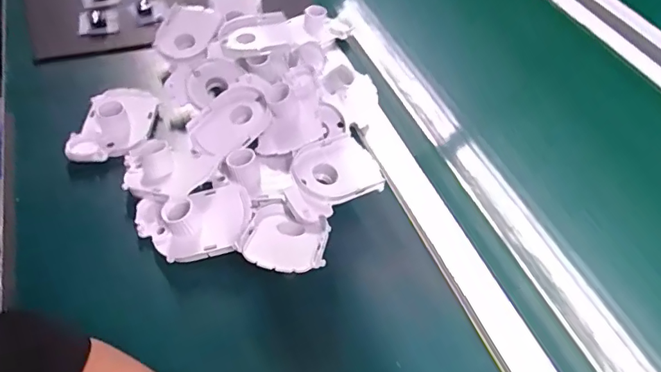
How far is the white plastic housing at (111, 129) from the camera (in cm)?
50.0
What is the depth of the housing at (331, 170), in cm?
46.0
